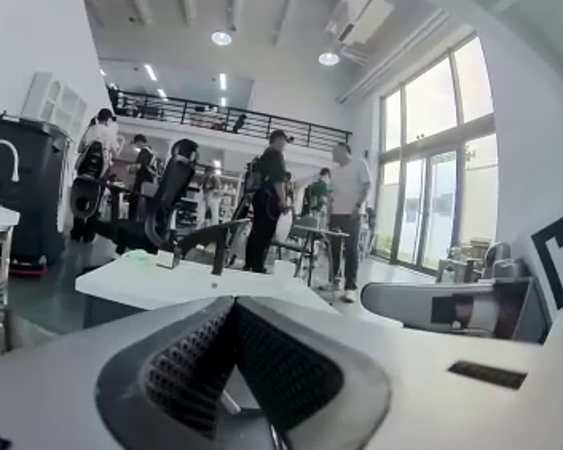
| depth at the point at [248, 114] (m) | 6.3 |
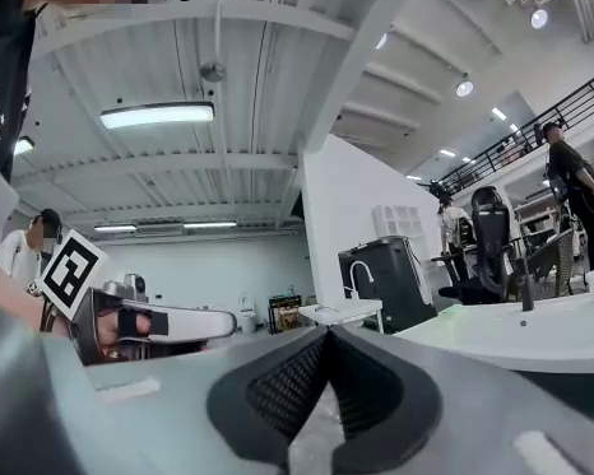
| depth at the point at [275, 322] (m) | 2.9 |
